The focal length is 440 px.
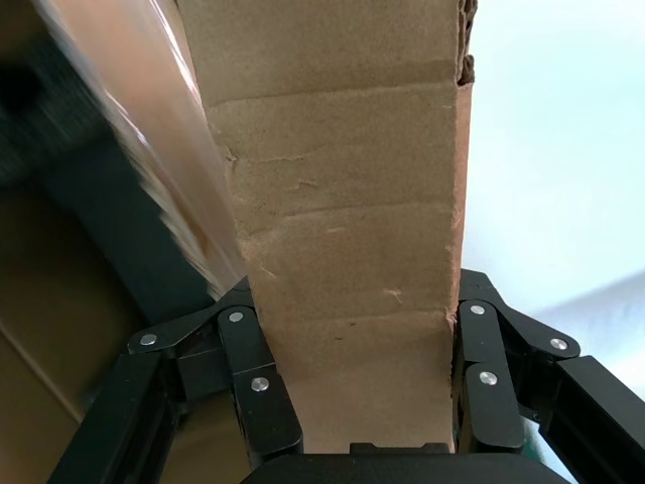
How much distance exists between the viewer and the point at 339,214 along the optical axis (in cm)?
10.5

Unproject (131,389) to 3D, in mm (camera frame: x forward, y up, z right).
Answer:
(96, -32, -42)

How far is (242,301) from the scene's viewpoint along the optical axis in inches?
5.26

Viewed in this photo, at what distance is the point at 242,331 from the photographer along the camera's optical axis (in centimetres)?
11.8

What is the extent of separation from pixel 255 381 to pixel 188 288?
0.478 metres

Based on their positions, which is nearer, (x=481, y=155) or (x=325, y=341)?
(x=325, y=341)

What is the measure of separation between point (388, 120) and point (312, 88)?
1.7 centimetres

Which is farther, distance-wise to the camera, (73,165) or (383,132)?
(73,165)

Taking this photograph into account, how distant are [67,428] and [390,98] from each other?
0.532m

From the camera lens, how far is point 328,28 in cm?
8.7

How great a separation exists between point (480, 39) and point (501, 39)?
18 millimetres

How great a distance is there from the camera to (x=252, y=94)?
0.095m

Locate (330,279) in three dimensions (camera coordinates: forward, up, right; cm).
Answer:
(11.4, -1.0, 0.2)

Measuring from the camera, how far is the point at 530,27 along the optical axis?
14.42 inches

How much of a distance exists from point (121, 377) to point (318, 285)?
0.167ft

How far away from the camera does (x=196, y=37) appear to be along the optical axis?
0.091 m

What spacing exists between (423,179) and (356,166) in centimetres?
1.6

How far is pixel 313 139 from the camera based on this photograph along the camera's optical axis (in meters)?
0.098

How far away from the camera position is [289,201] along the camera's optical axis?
0.105 meters

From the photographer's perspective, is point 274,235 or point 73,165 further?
point 73,165

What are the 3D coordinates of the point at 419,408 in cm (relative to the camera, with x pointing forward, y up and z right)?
(13.2, -5.1, 3.0)
